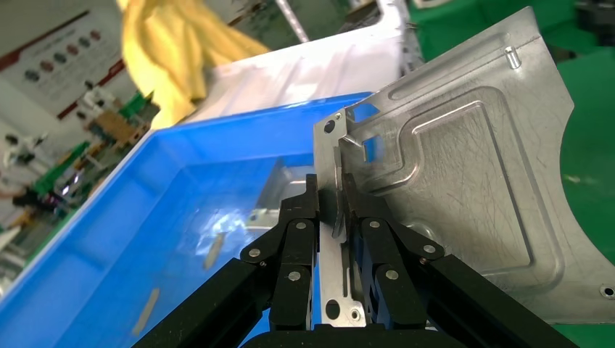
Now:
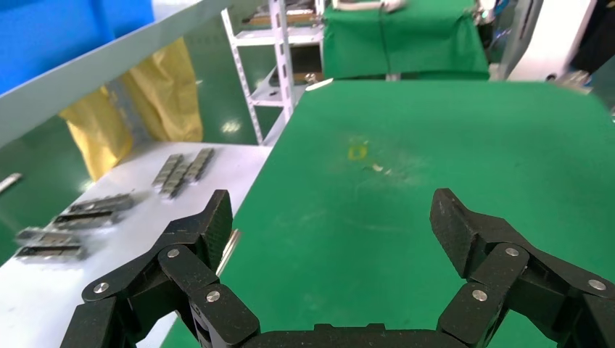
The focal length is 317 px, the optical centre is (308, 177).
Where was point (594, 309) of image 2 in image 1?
on the gripper
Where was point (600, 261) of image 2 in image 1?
out of view
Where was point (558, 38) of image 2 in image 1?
out of view
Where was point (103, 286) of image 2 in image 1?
on the gripper
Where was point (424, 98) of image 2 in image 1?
[588, 79]
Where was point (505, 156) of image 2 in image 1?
out of view
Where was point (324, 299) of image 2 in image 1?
[591, 336]
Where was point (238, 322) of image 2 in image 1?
on the gripper
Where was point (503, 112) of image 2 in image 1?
out of view
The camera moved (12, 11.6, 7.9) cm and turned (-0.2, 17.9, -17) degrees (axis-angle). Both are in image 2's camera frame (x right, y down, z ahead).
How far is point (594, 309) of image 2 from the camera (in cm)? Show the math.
In image 1: it moves with the camera, so can't triangulate
Depth by eye ~ 8.3 cm
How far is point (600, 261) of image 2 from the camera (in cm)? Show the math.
In image 1: out of view, so can't triangulate
Depth by eye ~ 37.6 cm
